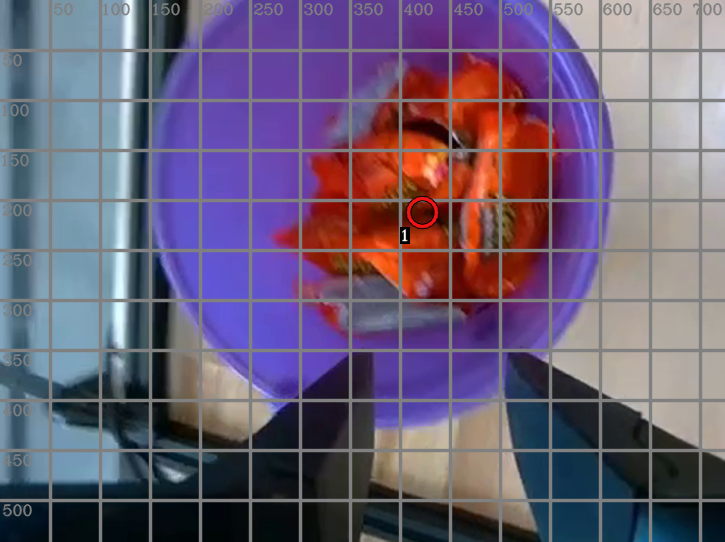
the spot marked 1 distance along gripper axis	11.6 cm.
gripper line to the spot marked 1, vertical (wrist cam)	0.8 cm up.
